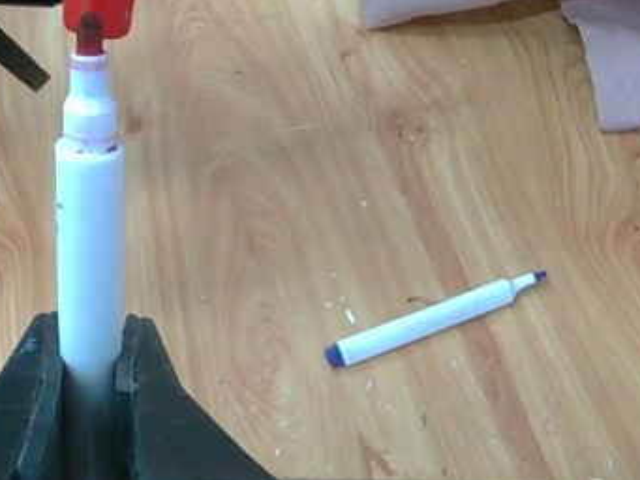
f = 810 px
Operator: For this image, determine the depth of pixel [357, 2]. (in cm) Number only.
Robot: 55.0
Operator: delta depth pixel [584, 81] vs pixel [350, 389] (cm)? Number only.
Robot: 8.6
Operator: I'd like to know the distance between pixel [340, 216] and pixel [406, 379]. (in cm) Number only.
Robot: 10.1
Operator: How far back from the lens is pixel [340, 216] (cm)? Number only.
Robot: 46.0
